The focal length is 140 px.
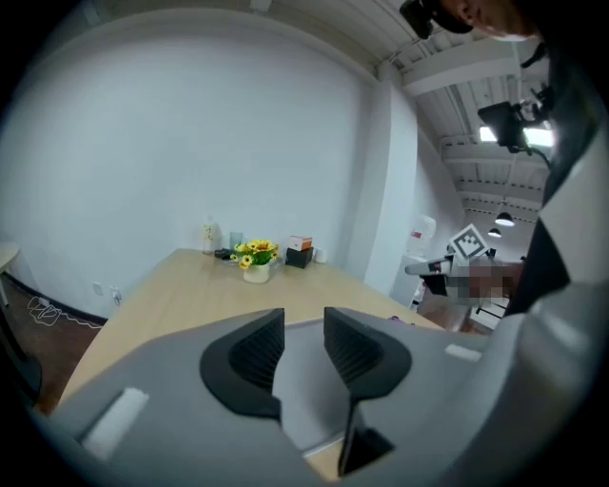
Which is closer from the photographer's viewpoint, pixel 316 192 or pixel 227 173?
pixel 227 173

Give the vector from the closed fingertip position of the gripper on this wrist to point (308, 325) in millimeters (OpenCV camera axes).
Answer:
(3, 172, 243)

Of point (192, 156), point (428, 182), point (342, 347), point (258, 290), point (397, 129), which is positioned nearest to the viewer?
point (342, 347)

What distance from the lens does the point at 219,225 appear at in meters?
0.768

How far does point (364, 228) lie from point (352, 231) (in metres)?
0.114

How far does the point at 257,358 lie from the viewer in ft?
0.259

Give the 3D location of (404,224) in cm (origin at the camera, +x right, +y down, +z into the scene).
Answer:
(95.5, -17.3, 120.1)

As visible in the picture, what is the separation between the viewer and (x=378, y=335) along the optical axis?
62 millimetres

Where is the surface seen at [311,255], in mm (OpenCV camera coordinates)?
(46, 88, 937)

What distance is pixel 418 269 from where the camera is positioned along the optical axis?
11.11 inches

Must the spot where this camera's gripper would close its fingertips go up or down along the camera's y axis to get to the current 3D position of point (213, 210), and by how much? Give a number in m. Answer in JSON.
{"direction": "up", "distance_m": 0.235}

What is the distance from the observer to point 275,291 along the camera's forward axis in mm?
528

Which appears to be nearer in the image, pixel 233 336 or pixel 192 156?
pixel 233 336

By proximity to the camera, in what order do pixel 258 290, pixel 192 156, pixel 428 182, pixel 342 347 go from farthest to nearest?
pixel 428 182, pixel 192 156, pixel 258 290, pixel 342 347

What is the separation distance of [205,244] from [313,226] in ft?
2.351

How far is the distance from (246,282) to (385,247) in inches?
43.58

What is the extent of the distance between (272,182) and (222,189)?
0.306m

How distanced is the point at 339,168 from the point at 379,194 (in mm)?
382

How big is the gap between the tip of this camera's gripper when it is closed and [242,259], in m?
0.445

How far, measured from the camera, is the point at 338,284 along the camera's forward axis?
67.5cm

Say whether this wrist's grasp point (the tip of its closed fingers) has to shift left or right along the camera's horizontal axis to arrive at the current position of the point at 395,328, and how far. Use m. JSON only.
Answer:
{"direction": "right", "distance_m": 0.041}

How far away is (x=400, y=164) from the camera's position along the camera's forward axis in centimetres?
103.5

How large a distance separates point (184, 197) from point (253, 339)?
907mm

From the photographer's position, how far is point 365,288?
67.2 centimetres

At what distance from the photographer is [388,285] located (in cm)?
128.3

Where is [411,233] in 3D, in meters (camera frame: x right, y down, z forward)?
(1.195, -0.096, 1.388)
